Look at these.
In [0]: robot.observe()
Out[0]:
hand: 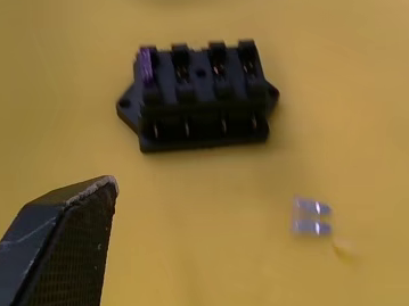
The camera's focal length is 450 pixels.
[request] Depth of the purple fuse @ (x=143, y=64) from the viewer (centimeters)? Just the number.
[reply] 21.1
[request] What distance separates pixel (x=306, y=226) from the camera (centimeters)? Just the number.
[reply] 19.4
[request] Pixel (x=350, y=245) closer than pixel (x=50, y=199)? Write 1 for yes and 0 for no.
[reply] 0
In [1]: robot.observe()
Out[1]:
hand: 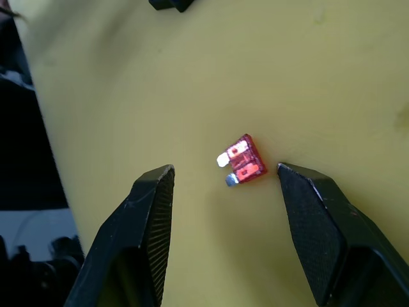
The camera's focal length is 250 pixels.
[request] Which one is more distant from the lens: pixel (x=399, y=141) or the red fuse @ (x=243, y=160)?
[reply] red fuse @ (x=243, y=160)
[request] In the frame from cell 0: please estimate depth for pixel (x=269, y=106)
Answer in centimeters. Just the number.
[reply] 21.7
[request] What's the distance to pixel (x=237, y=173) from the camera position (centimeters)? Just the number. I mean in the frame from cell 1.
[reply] 10.4
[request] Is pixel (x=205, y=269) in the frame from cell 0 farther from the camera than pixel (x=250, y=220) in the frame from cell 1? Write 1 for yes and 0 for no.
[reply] 1
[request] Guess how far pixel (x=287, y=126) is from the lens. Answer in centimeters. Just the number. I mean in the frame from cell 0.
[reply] 22.3
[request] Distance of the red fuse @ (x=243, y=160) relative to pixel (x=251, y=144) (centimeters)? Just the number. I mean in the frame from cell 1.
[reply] 0.7
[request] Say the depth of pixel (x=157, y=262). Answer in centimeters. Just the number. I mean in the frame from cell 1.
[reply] 6.8
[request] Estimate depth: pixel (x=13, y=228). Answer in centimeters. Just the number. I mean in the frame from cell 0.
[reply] 7.1
